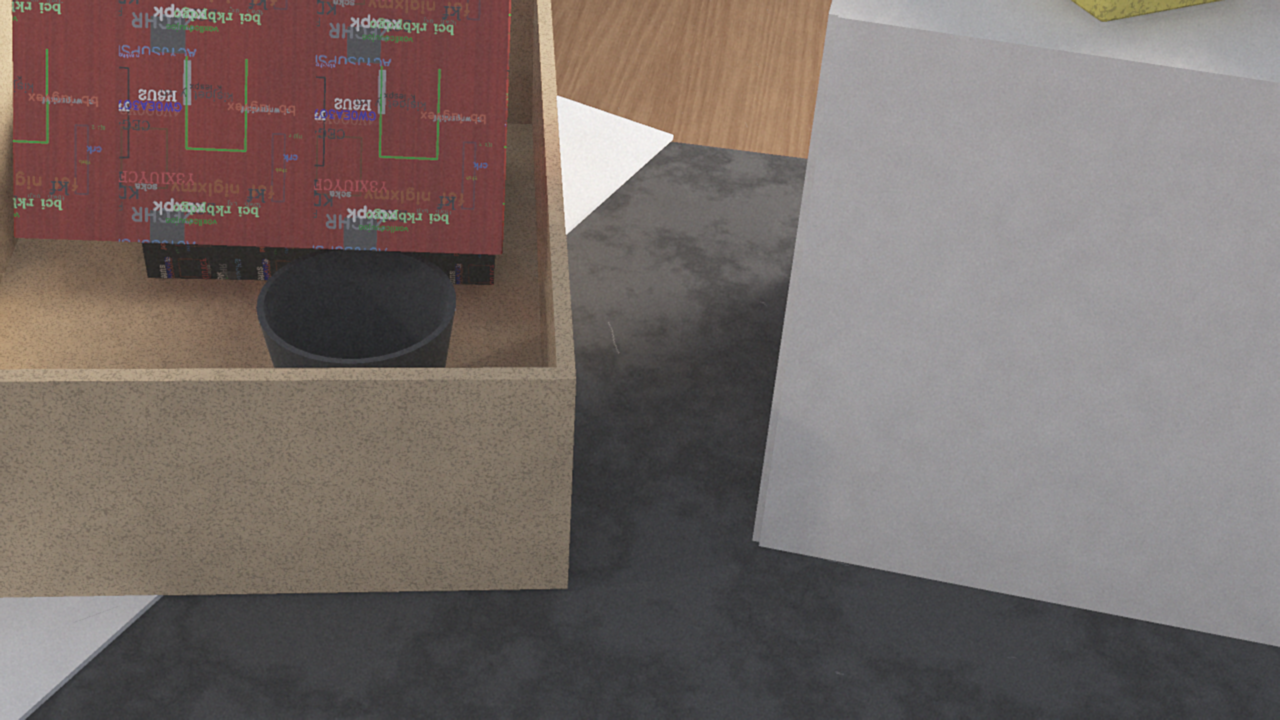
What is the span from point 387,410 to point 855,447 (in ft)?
0.658

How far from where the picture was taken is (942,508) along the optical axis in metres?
0.683

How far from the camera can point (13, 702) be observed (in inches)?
24.60

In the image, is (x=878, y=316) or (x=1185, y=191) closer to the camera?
(x=1185, y=191)

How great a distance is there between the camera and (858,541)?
0.705 metres

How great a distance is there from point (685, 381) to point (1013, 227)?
10.09 inches

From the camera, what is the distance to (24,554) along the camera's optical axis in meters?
0.652

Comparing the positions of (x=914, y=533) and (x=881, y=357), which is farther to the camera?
(x=914, y=533)

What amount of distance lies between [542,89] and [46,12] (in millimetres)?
238

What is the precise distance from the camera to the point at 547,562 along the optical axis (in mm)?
678

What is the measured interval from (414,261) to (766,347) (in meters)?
0.208

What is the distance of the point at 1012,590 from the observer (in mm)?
704

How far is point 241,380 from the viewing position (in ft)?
1.974

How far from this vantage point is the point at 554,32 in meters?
2.452

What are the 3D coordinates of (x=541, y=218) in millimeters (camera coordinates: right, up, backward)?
(-51, 73, -806)

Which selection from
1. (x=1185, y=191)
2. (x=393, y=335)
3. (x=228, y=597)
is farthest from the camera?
(x=393, y=335)

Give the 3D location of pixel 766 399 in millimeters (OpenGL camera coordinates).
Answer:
(65, -20, -802)

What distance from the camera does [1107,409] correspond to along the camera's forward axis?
2.073 feet

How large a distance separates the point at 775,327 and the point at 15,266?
0.412 metres

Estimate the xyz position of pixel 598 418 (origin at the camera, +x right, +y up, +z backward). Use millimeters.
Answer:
(-21, -29, -783)

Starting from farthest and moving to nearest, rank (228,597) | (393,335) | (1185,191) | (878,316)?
(393,335) > (228,597) > (878,316) > (1185,191)

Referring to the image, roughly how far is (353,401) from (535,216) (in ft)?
1.040
